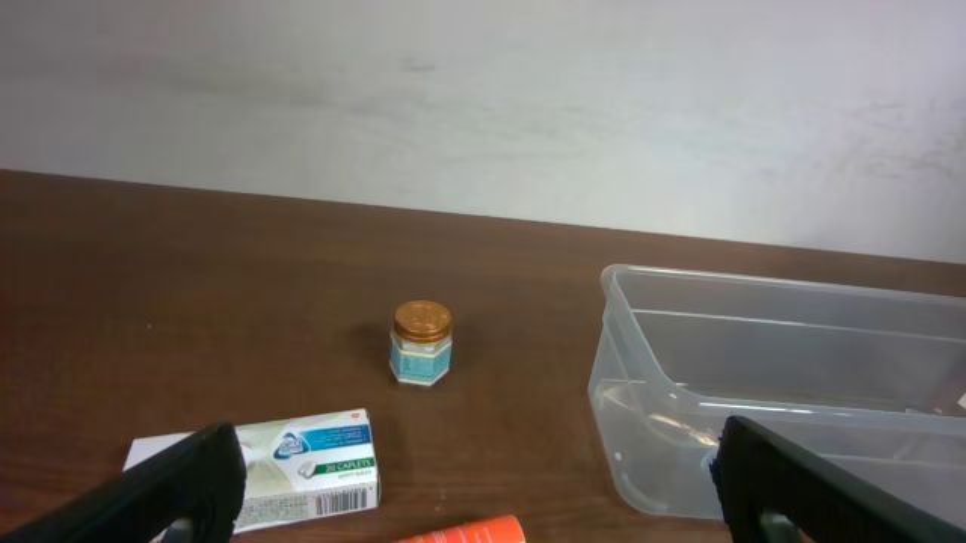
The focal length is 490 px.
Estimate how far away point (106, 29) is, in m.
0.52
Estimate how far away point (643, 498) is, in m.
0.28
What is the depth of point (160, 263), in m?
0.45
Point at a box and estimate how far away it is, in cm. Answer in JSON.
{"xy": [310, 453], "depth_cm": 26.1}
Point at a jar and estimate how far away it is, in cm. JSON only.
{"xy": [420, 334], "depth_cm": 33.1}
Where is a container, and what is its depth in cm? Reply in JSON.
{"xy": [830, 361], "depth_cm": 37.3}
